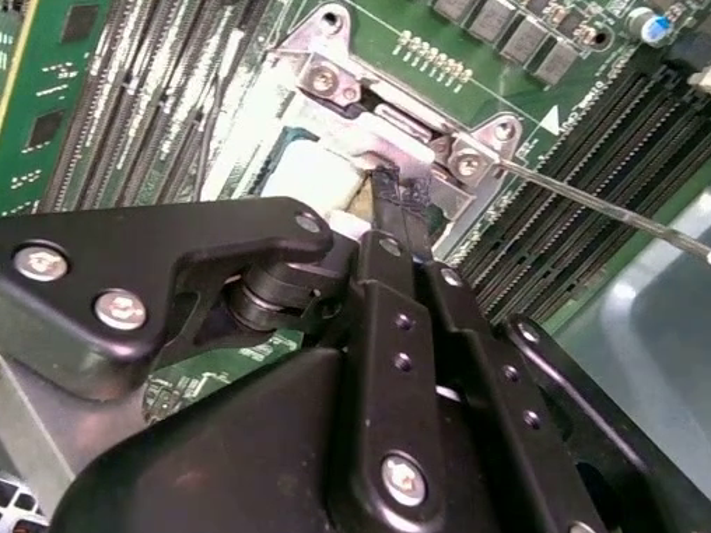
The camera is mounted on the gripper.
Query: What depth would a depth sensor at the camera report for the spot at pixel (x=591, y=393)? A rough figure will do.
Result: about 0.11 m
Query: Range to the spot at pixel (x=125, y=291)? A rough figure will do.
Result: about 0.07 m
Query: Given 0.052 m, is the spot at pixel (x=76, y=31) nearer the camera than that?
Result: no
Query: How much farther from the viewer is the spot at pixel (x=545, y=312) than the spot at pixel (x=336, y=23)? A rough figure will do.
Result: about 0.05 m
